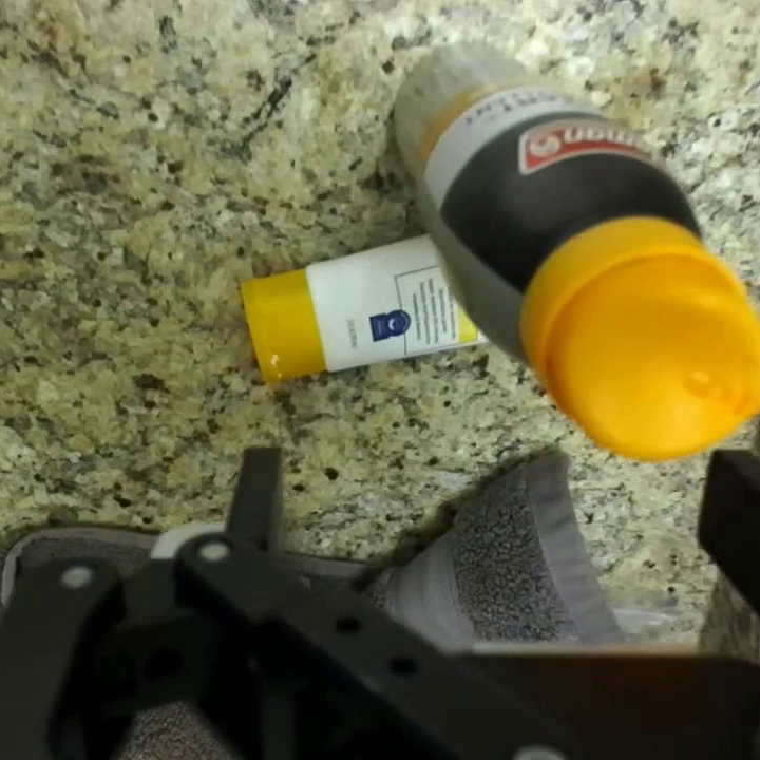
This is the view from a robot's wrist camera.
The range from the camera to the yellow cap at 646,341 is 11 centimetres.
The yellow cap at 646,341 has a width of 3 centimetres.
